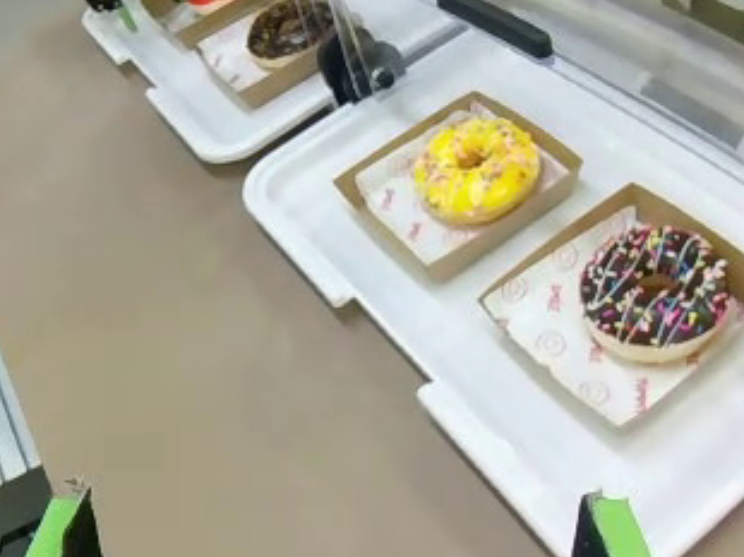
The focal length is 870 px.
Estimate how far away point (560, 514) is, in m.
0.447
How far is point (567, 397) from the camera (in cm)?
50.0
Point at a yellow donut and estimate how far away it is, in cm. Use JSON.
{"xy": [478, 169], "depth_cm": 61.5}
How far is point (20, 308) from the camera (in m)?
0.750
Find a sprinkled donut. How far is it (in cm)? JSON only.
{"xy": [656, 284], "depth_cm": 49.4}
